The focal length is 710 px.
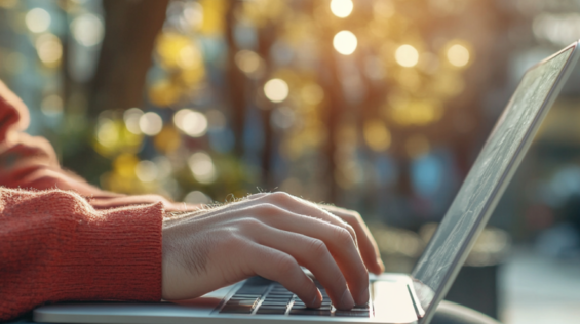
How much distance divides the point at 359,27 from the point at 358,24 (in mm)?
63

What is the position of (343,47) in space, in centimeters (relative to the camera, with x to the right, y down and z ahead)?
(87, -187, 1160)

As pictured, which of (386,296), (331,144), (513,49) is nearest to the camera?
(386,296)

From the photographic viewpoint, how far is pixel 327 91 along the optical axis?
12365 mm

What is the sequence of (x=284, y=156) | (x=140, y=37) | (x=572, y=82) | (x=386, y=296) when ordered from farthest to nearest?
(x=572, y=82) → (x=284, y=156) → (x=140, y=37) → (x=386, y=296)

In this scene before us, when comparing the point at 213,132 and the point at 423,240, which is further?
the point at 213,132

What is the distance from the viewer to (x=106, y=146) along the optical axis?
225 inches

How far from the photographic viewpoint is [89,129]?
19.0 feet

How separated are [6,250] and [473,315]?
962mm

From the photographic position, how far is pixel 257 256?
95 centimetres

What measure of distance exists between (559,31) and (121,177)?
675 inches

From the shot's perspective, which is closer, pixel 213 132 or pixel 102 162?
pixel 102 162

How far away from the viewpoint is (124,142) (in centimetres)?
562

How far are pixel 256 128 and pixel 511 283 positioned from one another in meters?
6.31

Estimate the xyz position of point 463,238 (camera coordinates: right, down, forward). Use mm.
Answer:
(240, 106, 998)

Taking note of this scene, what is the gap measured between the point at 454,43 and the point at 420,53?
75cm

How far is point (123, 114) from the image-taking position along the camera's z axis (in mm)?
5904

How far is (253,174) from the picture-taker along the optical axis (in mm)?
9979

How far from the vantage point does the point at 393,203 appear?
2973 cm

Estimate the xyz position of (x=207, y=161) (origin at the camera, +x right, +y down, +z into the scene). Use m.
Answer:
(-0.98, -0.01, 8.42)

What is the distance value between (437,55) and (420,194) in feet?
61.6

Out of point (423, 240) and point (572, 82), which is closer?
point (423, 240)

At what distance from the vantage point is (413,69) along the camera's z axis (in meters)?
13.3
